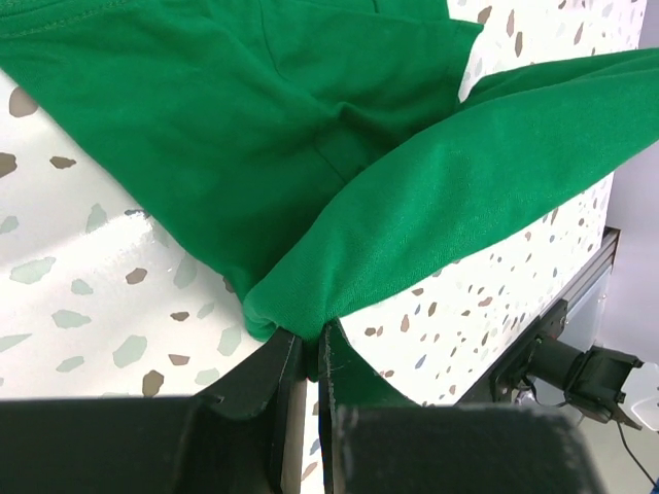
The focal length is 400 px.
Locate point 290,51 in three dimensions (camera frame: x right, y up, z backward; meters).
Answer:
(-0.024, 0.106, -0.213)

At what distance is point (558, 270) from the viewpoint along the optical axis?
0.589 meters

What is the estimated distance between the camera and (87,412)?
33 millimetres

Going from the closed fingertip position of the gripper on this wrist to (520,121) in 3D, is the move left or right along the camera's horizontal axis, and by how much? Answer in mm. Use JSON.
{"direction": "right", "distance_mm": 80}

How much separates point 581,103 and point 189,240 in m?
0.188

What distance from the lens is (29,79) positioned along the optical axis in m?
0.149

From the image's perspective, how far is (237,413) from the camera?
0.063m

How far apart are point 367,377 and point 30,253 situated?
16.3 cm

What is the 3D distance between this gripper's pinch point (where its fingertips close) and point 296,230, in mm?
99

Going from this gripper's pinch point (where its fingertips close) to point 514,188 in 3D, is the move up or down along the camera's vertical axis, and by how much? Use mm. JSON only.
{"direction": "up", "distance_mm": 48}

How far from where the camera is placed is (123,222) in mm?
189

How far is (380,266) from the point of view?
139 mm

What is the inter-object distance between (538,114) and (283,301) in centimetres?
12.2

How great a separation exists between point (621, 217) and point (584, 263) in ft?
0.390

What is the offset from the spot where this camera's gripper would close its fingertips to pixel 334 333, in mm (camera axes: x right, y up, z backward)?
(8, 1, 34)

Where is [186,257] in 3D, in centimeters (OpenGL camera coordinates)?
(-8.0, -0.4, -21.6)

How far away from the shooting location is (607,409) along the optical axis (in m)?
0.490

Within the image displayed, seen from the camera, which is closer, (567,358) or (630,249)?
(567,358)

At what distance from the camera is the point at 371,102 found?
0.827ft

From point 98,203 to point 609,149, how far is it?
0.715 ft

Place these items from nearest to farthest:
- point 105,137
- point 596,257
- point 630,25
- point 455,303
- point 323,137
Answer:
point 105,137 < point 323,137 < point 455,303 < point 630,25 < point 596,257

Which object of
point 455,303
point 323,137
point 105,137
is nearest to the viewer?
point 105,137

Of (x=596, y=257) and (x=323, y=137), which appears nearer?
(x=323, y=137)

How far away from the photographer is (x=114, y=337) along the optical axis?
0.204 m

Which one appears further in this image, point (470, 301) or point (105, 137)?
point (470, 301)

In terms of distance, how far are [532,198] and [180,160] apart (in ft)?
0.523

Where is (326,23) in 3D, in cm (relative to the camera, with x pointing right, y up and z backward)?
(-0.5, 12.5, -22.0)
